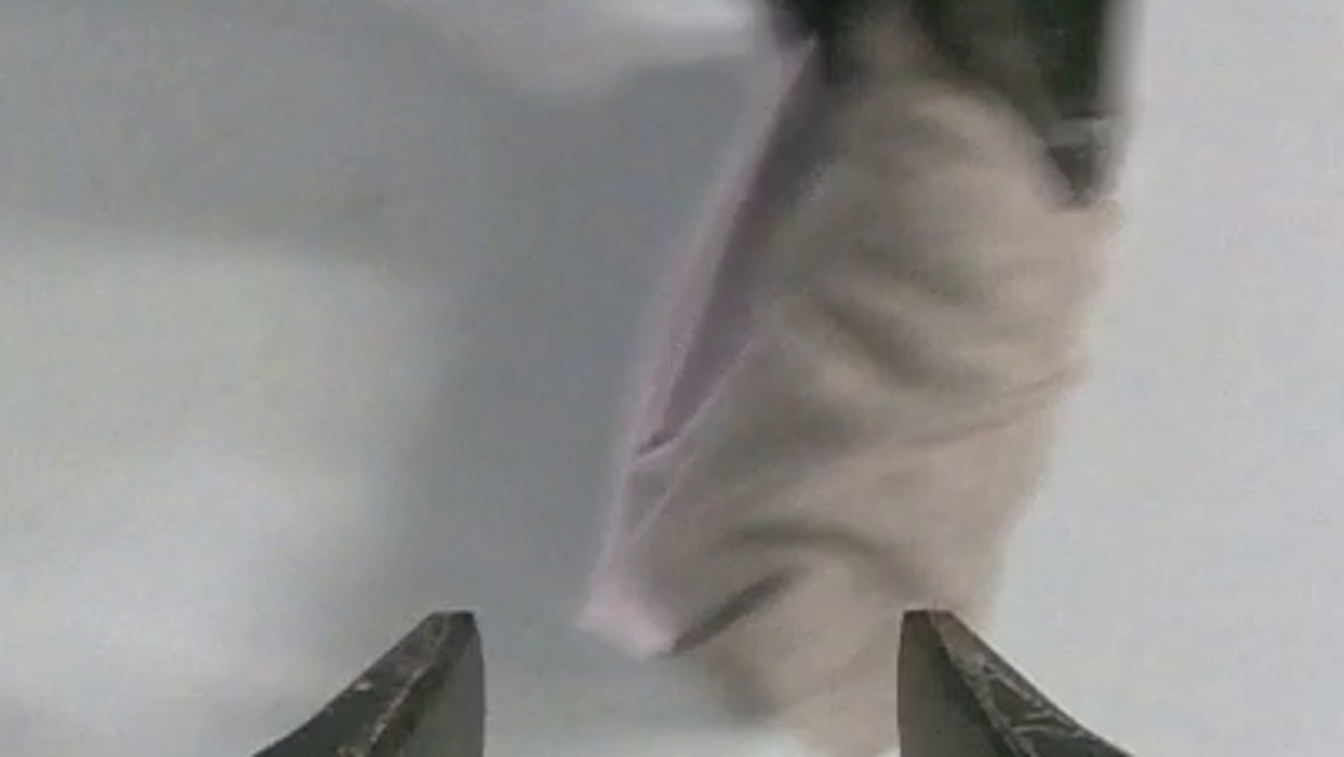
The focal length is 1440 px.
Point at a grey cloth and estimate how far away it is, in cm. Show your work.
Position in the image: (868, 325)
Opposite edges: (715, 688), (989, 94)
Span in the image = sqrt((989 - 715)^2 + (688 - 94)^2) = 654 px
Actual span: about 8.0 cm
Depth = focal length * actual span / span in the image = 1440 * 8.0 / 654 = 17.6 cm
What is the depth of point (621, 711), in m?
0.219
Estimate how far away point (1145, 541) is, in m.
0.227
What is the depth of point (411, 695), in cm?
11.6
